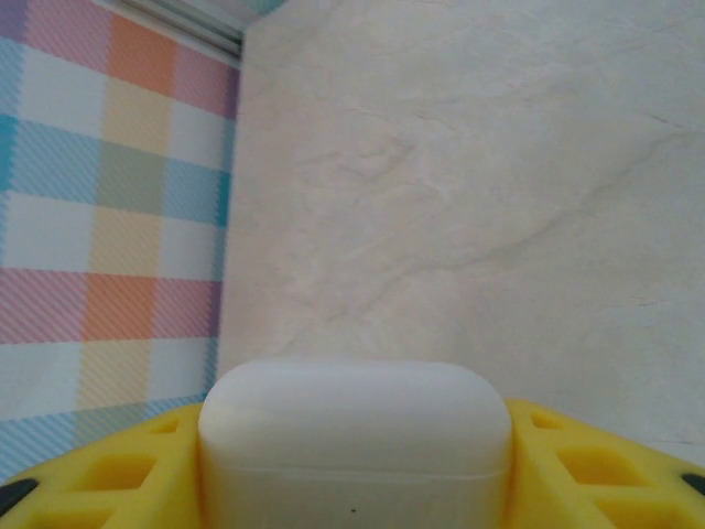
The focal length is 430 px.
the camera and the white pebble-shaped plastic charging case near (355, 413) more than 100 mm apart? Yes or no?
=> No.
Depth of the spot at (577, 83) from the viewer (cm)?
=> Depth: 30.3 cm.
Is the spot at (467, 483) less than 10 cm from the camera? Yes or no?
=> Yes.
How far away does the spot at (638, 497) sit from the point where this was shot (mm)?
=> It's roughly 56 mm from the lens.
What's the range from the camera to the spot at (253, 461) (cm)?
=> Around 7.1 cm.
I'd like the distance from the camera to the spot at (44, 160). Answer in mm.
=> It's about 517 mm away.
